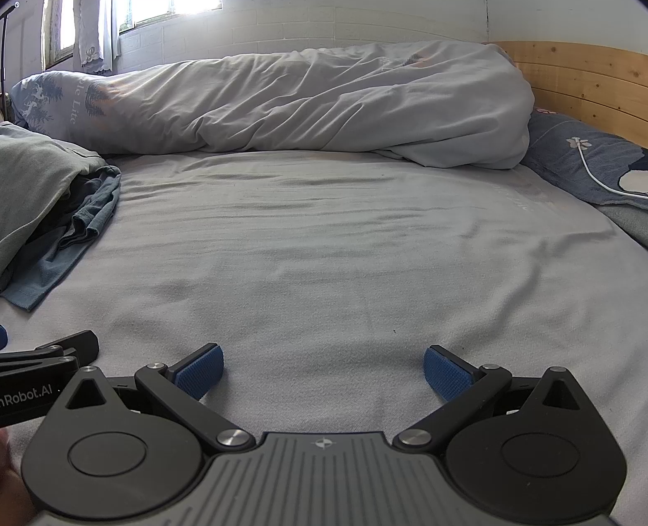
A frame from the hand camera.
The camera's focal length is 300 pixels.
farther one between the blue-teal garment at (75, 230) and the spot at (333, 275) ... the blue-teal garment at (75, 230)
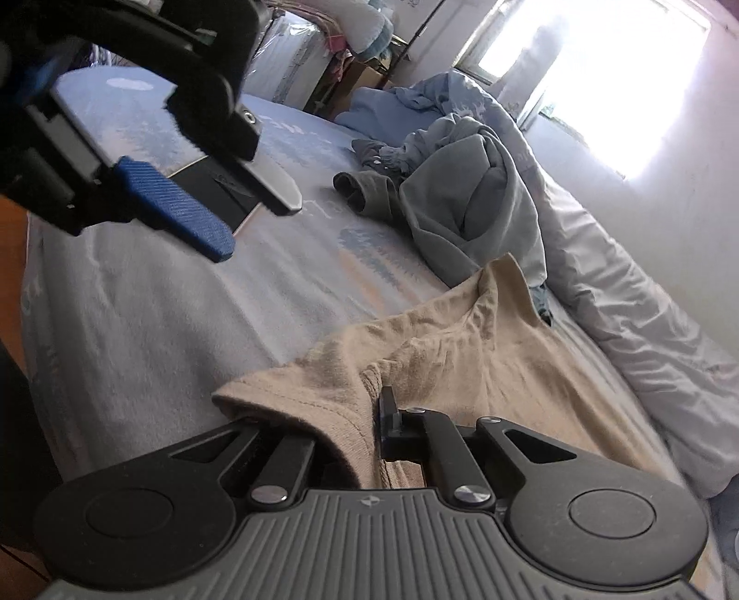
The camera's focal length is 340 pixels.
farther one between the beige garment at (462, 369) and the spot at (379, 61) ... the spot at (379, 61)
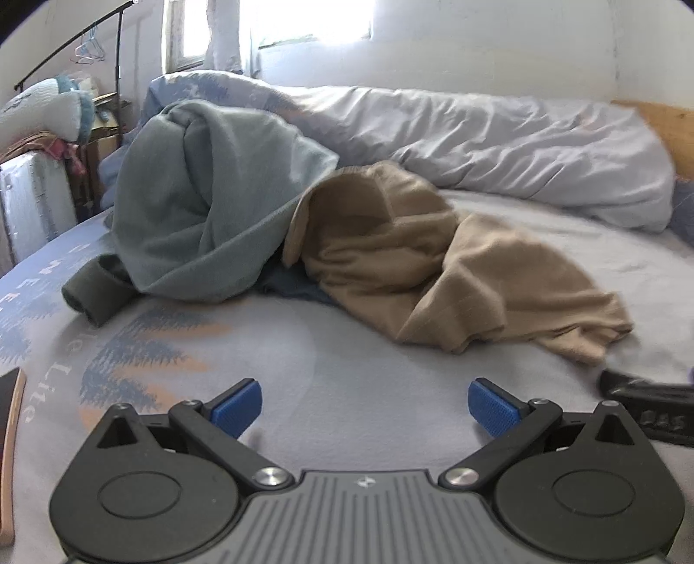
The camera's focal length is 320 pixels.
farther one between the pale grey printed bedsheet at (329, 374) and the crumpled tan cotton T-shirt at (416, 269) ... the crumpled tan cotton T-shirt
